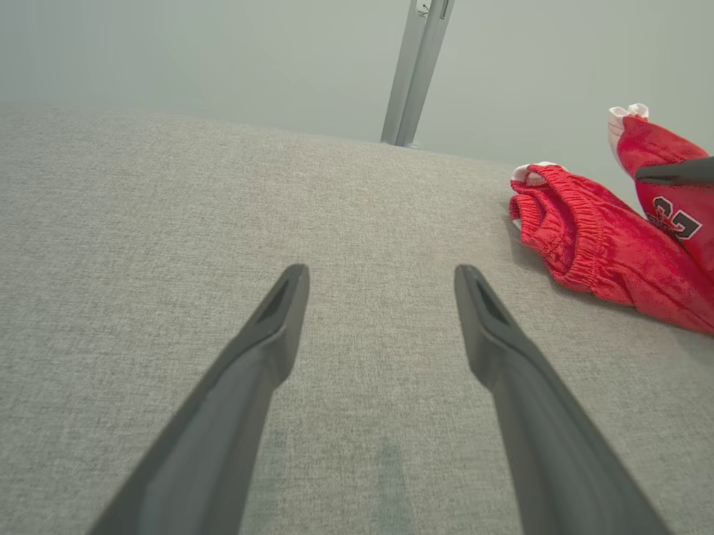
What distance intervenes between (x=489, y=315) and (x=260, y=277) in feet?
0.491

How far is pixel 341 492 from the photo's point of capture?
14.1cm

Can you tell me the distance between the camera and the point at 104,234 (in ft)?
0.693

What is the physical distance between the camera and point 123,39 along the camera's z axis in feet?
1.846

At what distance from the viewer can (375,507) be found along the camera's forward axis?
0.139m

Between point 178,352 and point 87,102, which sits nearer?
point 178,352

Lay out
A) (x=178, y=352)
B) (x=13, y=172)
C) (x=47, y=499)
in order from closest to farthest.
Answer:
(x=47, y=499)
(x=178, y=352)
(x=13, y=172)

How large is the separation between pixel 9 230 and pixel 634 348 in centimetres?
37.6

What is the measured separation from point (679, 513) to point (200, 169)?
34.8 cm

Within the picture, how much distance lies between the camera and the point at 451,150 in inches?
29.61

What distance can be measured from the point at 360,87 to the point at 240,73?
20.8cm

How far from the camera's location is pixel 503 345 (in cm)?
7.6

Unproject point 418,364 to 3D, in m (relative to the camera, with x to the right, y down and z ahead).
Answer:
(0.031, 0.049, 0.183)

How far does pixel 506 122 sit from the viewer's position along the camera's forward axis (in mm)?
716

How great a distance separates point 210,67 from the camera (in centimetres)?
60.1

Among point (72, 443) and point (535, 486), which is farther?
point (72, 443)

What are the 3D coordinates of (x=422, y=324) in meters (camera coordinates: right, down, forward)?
(0.036, 0.032, 0.201)

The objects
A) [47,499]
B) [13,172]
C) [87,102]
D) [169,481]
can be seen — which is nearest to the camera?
[169,481]

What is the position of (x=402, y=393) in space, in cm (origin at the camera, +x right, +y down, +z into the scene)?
(2.2, 5.9, 17.2)

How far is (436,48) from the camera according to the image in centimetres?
61.4

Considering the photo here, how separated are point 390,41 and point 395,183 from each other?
16.49 inches

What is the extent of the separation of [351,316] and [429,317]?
4.5 cm

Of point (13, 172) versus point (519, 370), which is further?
point (13, 172)
